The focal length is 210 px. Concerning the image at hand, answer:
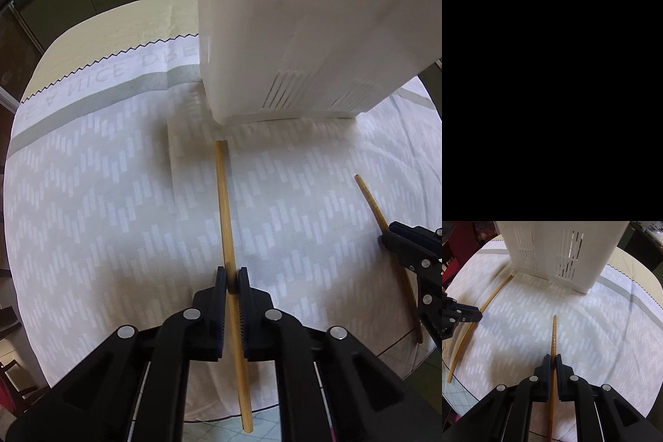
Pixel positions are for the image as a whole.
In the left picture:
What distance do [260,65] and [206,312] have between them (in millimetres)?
112

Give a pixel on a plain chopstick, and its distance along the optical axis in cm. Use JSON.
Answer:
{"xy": [224, 204], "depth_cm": 13.1}

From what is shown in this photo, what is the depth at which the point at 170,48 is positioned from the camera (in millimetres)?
141

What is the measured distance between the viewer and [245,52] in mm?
65

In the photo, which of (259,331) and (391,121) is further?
(391,121)

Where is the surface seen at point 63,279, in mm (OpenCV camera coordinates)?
(-120, 43, 121)

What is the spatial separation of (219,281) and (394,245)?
0.450 ft

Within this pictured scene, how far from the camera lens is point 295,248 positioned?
0.434ft

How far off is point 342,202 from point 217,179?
0.093m

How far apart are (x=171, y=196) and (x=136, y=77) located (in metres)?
0.114

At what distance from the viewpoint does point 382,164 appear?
0.142 meters

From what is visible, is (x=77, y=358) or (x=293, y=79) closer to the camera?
(x=293, y=79)

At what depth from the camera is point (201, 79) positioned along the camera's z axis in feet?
0.454

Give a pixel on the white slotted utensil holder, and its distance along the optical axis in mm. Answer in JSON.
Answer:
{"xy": [284, 58], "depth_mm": 69}

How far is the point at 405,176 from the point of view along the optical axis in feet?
0.472

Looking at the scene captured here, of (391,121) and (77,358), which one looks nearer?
(77,358)

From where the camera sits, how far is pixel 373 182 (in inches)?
5.52

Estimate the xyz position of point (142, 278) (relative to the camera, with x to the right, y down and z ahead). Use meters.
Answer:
(-0.051, 0.037, 0.125)

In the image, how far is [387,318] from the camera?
0.435 ft
